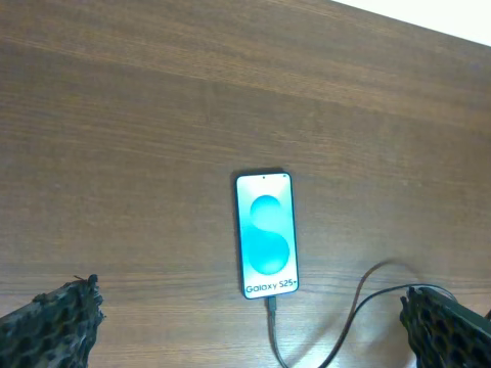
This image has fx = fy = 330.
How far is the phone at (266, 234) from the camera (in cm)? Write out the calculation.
Real size ~ 15.6 cm
Endpoints: (262, 174), (271, 294)
Size in pixels = sqrt((271 - 262)**2 + (294 - 174)**2) = 120 px
Distance from the camera = focal length * real size / size in pixels = 330 * 15.6 / 120 = 42.9 cm
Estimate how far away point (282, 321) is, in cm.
44.2
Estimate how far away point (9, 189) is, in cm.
35.5
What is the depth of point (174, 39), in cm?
41.2
